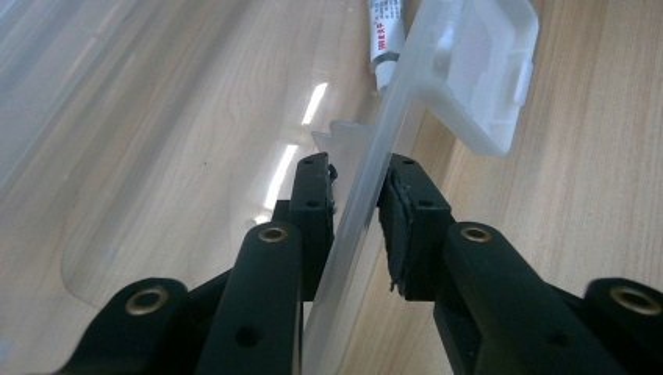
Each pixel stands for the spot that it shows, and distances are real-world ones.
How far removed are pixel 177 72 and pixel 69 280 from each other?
148 mm

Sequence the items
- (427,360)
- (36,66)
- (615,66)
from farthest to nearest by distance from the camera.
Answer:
(36,66)
(615,66)
(427,360)

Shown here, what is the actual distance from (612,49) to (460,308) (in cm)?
20.8

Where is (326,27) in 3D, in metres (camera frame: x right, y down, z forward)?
(-0.004, -0.110, 0.232)

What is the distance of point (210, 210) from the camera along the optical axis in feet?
0.642

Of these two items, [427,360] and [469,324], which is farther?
[427,360]

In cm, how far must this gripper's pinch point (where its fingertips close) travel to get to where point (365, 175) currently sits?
2.2

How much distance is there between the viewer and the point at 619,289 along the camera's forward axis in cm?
6.1

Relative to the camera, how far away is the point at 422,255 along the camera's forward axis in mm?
79

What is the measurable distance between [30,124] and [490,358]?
31.6 cm

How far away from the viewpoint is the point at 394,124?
0.089 metres

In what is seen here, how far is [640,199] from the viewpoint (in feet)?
0.527

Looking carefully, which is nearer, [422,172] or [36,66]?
[422,172]

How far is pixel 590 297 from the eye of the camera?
0.060 metres

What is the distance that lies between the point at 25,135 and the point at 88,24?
0.337 ft

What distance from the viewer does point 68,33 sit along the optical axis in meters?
0.272

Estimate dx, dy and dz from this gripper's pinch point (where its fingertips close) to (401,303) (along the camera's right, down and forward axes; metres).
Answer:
(0.023, 0.053, 0.050)

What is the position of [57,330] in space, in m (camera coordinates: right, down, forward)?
(-0.151, 0.078, 0.185)

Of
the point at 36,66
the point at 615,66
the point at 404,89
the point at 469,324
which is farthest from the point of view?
the point at 36,66

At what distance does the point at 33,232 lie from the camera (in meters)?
0.210

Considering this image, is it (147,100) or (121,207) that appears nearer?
(121,207)

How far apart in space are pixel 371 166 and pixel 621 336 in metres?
0.059

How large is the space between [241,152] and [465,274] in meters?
0.167

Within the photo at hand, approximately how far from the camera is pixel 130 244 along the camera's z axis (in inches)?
7.70

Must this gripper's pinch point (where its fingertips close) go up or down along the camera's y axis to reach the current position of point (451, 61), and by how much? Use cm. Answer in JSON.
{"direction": "up", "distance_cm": 3.6}

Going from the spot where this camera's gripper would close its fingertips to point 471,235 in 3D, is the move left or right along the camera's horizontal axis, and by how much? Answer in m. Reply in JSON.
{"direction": "right", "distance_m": 0.021}

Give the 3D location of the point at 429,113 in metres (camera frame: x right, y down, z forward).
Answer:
(0.056, -0.043, 0.196)
